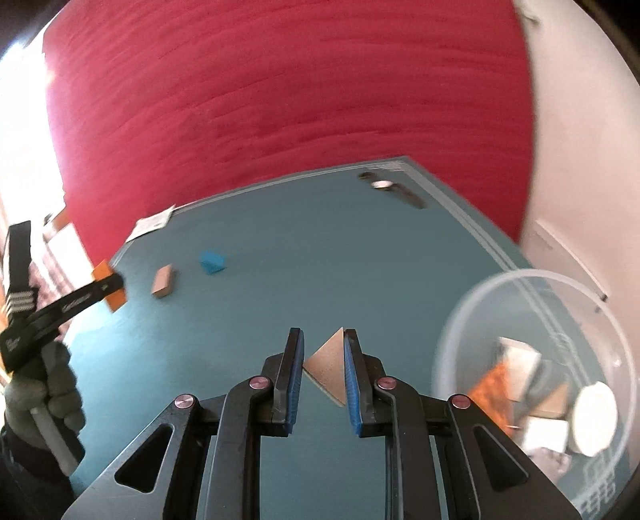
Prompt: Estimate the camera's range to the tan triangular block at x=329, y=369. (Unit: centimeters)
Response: 11.1cm

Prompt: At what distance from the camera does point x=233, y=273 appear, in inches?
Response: 12.4in

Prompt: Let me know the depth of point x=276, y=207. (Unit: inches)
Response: 17.4in

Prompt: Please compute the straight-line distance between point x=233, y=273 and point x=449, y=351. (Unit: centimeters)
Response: 27.0cm

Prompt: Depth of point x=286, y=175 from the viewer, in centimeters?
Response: 57.7cm

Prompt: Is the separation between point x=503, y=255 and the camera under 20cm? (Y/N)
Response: N

